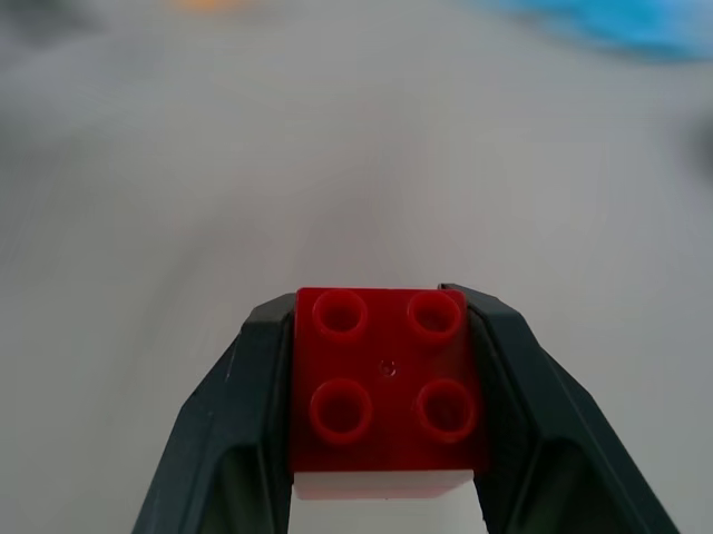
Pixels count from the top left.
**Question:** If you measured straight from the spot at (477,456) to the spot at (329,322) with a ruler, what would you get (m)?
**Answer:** about 0.032 m

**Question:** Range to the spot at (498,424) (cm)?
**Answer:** about 6.5 cm

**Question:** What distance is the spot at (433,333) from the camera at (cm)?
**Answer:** about 7.4 cm

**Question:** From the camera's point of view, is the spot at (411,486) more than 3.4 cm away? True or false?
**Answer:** true

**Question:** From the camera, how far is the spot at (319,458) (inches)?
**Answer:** about 2.6 in

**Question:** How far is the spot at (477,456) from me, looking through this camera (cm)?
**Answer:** about 6.8 cm

